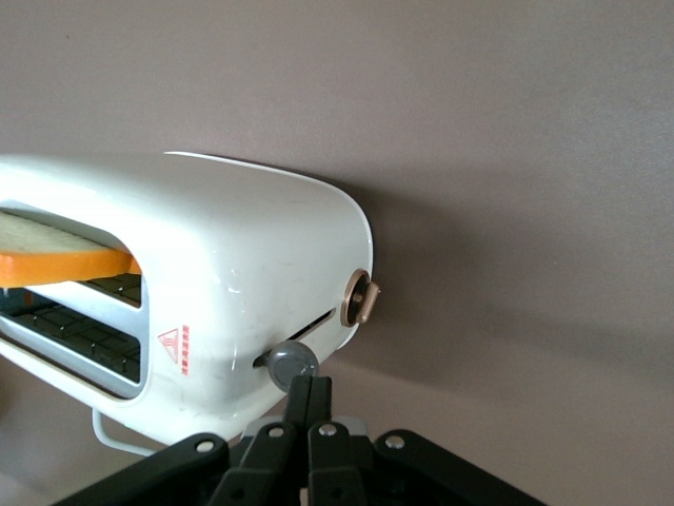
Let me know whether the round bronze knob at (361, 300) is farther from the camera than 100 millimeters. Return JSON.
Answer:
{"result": true}
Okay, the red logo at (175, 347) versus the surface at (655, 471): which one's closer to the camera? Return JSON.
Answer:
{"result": "red logo at (175, 347)"}
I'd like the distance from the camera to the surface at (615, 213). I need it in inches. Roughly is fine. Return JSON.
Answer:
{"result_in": 9}
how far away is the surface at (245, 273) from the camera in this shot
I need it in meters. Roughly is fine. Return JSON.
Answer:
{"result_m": 0.18}
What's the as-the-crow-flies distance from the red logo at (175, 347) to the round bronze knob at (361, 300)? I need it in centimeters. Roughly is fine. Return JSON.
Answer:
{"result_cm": 13}
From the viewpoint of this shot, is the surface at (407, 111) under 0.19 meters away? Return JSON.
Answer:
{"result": false}
